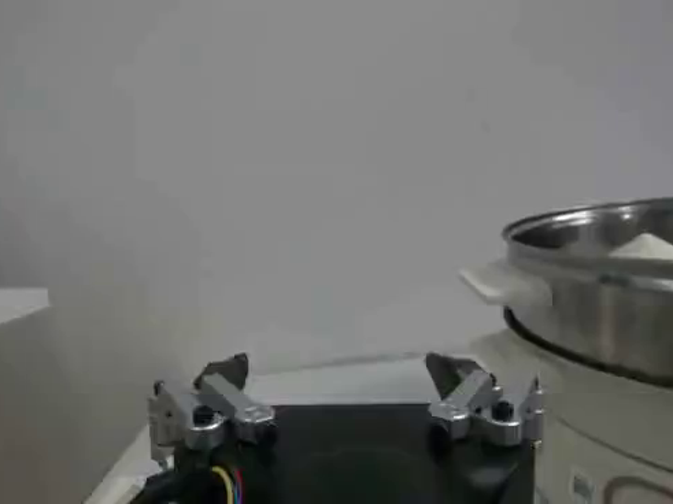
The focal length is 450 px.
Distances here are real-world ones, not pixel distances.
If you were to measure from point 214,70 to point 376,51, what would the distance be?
0.230 metres

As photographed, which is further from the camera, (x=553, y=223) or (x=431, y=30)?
(x=431, y=30)

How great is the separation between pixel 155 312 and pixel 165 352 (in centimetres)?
7.0

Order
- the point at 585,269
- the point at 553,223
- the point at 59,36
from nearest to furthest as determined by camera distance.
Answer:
1. the point at 585,269
2. the point at 553,223
3. the point at 59,36

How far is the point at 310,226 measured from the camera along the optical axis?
686 millimetres

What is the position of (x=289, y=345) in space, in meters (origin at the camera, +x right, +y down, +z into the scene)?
(-0.076, 0.151, 0.726)

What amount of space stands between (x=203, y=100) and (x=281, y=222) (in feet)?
0.685

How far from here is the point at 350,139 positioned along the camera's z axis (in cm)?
66.0

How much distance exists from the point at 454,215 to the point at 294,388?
1.147 feet

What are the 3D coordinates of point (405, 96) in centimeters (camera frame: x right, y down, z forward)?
(9.6, -22.0, 64.9)

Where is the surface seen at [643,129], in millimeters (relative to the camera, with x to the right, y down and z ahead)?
(434, -174, 663)

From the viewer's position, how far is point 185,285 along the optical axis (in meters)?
0.703

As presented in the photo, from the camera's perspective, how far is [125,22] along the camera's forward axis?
2.037 feet

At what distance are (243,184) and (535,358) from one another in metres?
0.479

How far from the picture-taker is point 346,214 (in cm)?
68.3

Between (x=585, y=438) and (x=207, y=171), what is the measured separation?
56.4 cm

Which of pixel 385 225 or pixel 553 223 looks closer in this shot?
pixel 553 223

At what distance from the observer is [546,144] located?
66.6 cm

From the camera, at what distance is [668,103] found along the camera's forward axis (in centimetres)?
65.7

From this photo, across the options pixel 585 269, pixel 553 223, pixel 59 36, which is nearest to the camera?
pixel 585 269

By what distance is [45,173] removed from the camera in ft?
2.172

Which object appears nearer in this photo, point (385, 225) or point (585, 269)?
point (585, 269)

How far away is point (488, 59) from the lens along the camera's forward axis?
641mm
